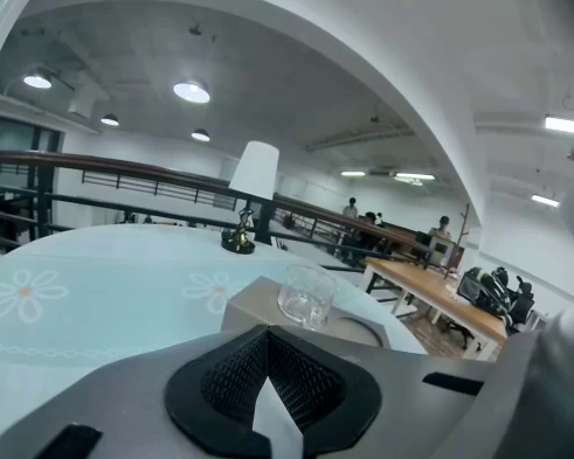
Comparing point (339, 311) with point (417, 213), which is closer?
point (339, 311)

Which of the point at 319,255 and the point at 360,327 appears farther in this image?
the point at 319,255

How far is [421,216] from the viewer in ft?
15.188

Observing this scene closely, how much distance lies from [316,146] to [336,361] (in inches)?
236.13

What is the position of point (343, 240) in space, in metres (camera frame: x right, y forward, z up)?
(1.211, 3.788, -0.220)

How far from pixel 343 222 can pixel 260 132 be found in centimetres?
468.6

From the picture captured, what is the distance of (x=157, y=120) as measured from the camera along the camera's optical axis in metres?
3.559

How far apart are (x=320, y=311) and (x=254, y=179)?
17.45 inches

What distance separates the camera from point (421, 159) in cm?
392.4

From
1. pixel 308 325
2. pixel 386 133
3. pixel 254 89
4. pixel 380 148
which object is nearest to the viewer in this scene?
pixel 308 325

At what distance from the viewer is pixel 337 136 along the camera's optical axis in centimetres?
450.1

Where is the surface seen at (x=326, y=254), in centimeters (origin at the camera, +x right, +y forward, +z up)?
(93.2, 410.7, -56.6)

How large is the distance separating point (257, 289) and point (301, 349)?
0.202 meters

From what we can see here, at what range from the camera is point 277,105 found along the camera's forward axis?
12.121ft

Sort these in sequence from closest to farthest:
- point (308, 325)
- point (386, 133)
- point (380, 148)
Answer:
point (308, 325) < point (386, 133) < point (380, 148)

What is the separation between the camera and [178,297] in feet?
0.871

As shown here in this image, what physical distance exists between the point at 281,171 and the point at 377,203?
334.8cm

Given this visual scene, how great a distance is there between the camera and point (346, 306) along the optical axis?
0.447 meters

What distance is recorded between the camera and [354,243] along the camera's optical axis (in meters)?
3.533

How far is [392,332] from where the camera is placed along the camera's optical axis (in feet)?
1.229

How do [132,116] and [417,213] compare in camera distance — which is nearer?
[132,116]

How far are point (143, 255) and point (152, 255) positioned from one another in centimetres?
2.4

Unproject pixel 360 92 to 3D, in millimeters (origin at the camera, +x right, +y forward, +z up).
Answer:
(1336, 2621, 2377)
